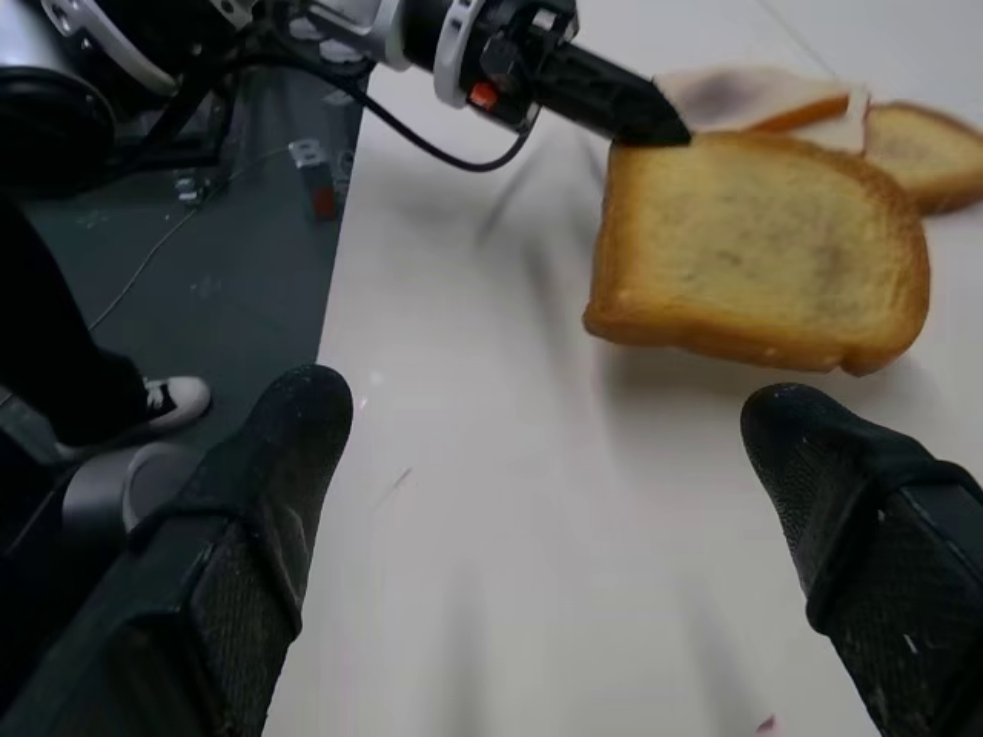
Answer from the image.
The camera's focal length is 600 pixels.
the bread slice at pixel 762,249 measured width (centimetres): 13.9
